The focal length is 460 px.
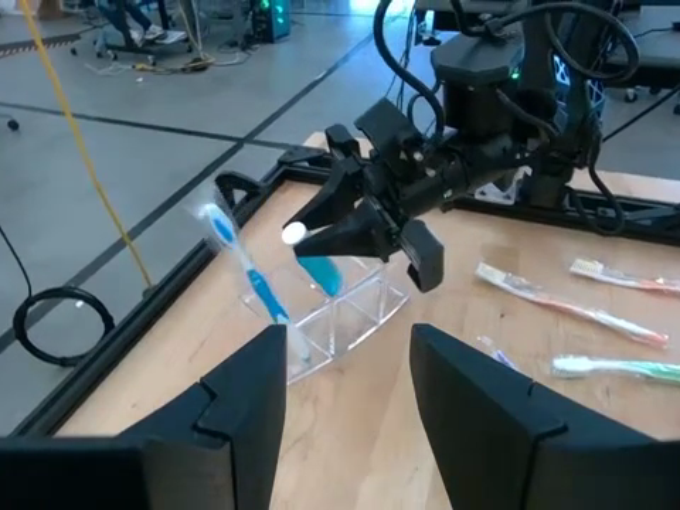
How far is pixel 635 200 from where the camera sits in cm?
63.1

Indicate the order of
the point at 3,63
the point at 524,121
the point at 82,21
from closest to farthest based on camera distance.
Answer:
1. the point at 524,121
2. the point at 3,63
3. the point at 82,21

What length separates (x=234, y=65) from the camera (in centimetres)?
402.5

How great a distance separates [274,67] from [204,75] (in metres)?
0.601

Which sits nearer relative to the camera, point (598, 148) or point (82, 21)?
point (598, 148)

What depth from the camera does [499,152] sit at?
38.4 cm

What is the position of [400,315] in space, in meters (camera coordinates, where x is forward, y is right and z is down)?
(0.481, 0.061, 0.062)

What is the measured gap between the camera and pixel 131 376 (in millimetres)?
411

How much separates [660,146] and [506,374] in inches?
123.26

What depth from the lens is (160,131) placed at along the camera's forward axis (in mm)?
2949

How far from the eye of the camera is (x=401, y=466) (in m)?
0.351

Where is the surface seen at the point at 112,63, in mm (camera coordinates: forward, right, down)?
(4187, -2160, -1823)

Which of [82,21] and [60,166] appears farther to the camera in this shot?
[82,21]

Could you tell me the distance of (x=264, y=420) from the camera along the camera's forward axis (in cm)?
7.6

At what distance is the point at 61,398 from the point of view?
371 millimetres

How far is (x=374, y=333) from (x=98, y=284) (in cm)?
164.6

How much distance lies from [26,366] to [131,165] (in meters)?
1.461

